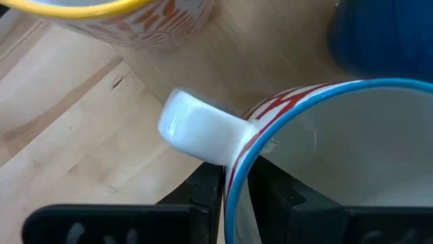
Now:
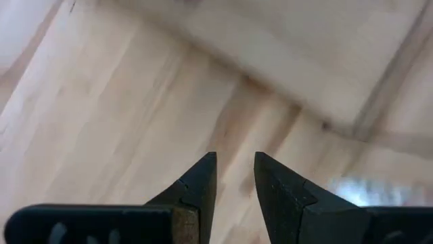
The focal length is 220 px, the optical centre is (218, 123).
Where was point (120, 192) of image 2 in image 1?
out of view
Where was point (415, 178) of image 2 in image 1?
out of view
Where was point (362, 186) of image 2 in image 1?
out of view
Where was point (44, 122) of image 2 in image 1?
[43, 195]
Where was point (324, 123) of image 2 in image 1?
out of view
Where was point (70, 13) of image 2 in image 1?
[112, 89]
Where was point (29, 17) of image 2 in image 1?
[63, 77]
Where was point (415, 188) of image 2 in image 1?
out of view
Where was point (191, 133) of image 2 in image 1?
out of view
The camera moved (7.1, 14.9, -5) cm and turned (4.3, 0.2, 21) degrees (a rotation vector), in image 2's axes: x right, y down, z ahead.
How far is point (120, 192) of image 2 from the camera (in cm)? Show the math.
Match in image 1: out of view, so can't triangulate
Depth ≈ 27.0 cm
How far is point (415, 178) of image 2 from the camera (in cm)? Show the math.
Match in image 1: out of view, so can't triangulate
Depth ≈ 28.7 cm
